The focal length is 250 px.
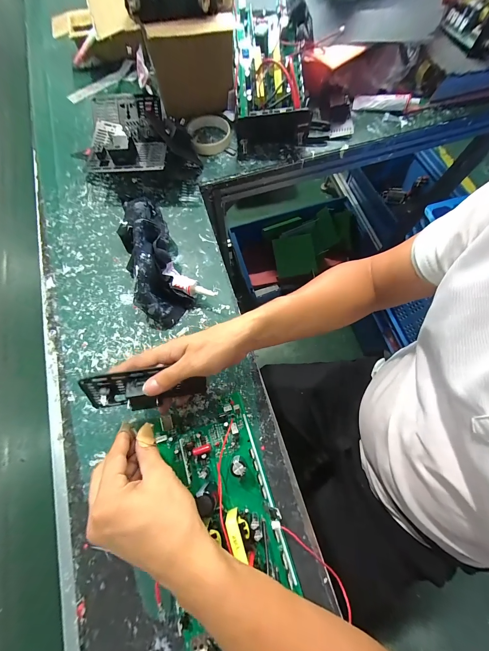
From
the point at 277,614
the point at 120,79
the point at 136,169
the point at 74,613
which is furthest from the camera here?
the point at 120,79

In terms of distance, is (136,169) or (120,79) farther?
(120,79)

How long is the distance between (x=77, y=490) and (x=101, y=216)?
1.375 feet

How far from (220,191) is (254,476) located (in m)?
0.489

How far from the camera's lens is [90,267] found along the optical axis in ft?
1.308

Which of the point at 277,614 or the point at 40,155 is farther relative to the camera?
the point at 40,155

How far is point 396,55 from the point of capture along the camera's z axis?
0.480 metres

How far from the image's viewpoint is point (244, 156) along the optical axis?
0.466 metres

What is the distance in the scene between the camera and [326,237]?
1.001 metres

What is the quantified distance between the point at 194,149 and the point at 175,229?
0.590 ft

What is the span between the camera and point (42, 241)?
1.361ft

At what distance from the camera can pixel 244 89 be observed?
0.478m

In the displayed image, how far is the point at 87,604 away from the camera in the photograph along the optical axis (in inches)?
10.55

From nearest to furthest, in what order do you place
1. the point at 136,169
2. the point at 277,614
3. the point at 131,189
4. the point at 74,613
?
the point at 277,614
the point at 74,613
the point at 136,169
the point at 131,189

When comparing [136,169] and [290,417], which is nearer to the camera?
[136,169]

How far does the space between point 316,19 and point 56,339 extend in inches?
29.32

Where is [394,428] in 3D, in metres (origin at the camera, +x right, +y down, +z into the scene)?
(0.206, 0.142, 0.338)

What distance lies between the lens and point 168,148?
423mm

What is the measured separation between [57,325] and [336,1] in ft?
2.395

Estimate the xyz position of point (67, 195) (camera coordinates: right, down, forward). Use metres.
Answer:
(-0.321, -0.236, 0.446)

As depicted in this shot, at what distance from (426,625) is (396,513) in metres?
0.854

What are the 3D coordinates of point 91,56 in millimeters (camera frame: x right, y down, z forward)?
(-343, -602, 549)

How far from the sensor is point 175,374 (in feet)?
0.829
